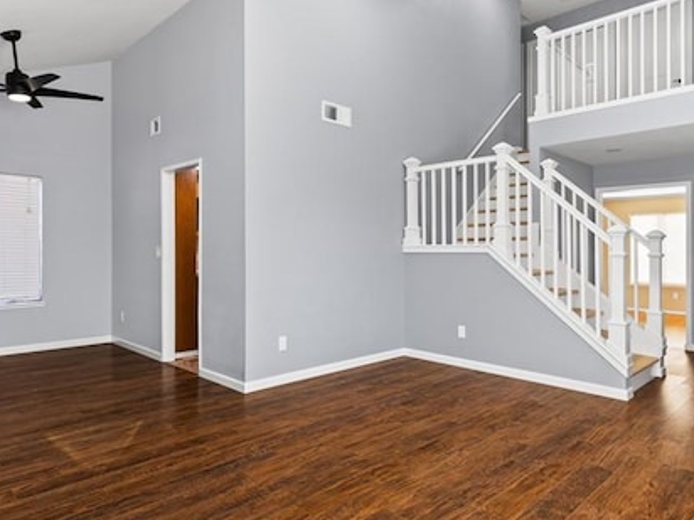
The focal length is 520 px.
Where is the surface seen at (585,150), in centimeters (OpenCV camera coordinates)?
(266, -122, 576)

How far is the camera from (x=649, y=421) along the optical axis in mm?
3617

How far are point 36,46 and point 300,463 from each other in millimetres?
4654

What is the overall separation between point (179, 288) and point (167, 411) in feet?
6.83

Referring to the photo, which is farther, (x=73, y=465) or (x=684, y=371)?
(x=684, y=371)

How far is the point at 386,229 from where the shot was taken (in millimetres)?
5559

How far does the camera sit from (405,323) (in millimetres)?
5757

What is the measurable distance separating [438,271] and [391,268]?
0.51 meters

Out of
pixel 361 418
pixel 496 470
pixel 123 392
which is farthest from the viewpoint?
pixel 123 392

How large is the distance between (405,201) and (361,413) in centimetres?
268

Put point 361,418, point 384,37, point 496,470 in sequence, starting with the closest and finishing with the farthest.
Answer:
point 496,470, point 361,418, point 384,37

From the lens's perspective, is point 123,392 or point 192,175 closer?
point 123,392

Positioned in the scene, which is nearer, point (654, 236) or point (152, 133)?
point (654, 236)

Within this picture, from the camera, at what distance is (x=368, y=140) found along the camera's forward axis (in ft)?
17.6

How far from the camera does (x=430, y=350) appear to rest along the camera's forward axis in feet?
18.2

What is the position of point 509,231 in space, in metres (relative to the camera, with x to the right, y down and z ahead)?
(1.55, -0.28, 4.97)

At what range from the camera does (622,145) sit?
544 cm

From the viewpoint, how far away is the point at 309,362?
4.84 m

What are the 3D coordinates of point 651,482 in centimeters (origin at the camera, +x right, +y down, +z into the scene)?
(156, 114, 270)

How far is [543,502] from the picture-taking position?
2.50 m

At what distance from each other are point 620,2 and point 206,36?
606 cm

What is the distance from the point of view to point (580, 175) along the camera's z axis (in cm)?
671

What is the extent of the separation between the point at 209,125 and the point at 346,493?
138 inches
